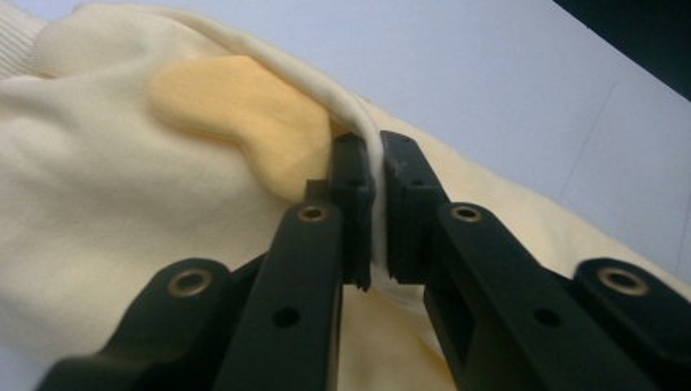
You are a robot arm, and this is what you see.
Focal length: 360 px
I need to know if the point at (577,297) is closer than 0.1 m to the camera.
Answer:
Yes
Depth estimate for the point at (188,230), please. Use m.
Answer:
It's roughly 0.120 m from the lens.
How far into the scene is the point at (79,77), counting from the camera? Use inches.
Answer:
It's roughly 4.6 in from the lens.
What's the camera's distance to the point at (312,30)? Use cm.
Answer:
Looks like 24.1 cm.
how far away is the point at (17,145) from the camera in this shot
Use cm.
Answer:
10.8 cm or so.
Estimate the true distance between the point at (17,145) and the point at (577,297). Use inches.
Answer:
I get 6.1 in.
